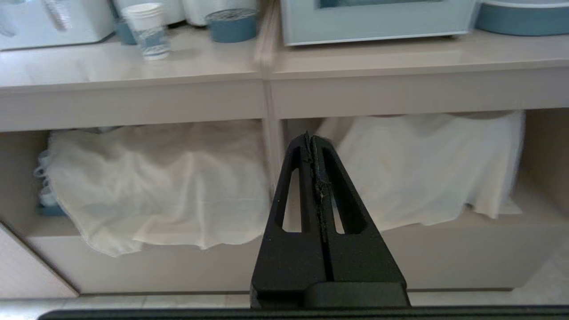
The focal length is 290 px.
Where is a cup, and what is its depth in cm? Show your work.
Location: (146, 30)
Opposite edges: (132, 34), (165, 29)
Apparent size = sqrt((165 - 132)**2 + (34 - 29)**2) = 33 px
Physical size ~ 6.5 cm
Distance = focal length * physical size / apparent size = 290 * 6.5 / 33 = 57.1 cm
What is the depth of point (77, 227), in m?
0.87
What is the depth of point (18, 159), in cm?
88.9
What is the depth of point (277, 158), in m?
0.67
